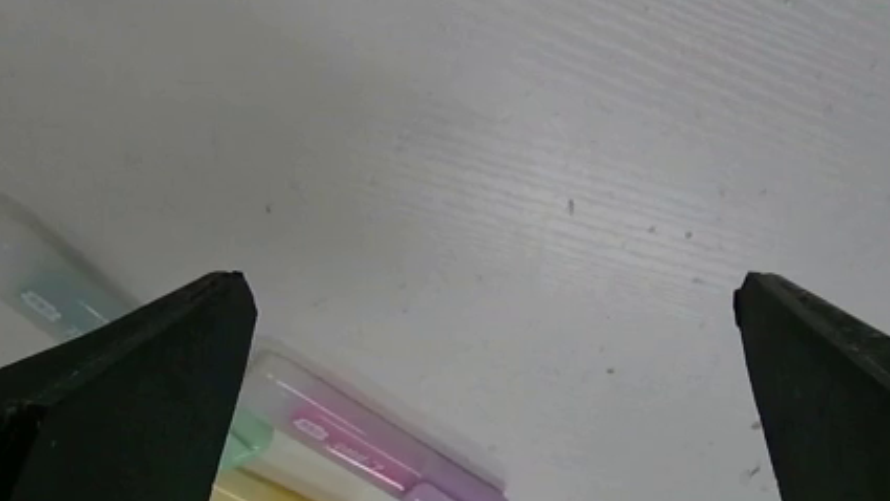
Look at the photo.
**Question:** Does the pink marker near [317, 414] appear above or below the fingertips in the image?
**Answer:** below

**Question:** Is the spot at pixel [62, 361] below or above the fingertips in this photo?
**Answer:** below

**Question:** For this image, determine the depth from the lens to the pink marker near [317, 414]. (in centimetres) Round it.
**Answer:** 29 centimeters

